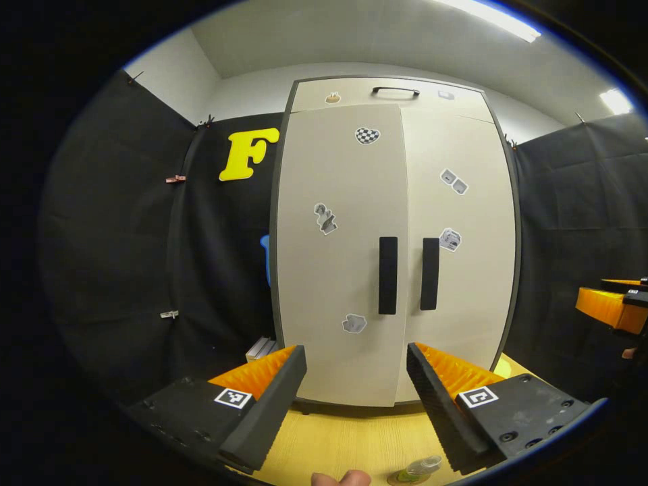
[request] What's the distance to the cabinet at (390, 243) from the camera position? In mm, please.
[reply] Depth: 306mm.
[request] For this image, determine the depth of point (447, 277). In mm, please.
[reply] Point (447, 277) sits about 332mm away.
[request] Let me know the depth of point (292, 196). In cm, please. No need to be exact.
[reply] Somewhere near 41cm.
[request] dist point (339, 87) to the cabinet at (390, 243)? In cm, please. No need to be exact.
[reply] Best guess: 48cm.
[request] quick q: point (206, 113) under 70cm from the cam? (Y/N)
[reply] N
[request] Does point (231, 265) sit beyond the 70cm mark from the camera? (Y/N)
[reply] Y
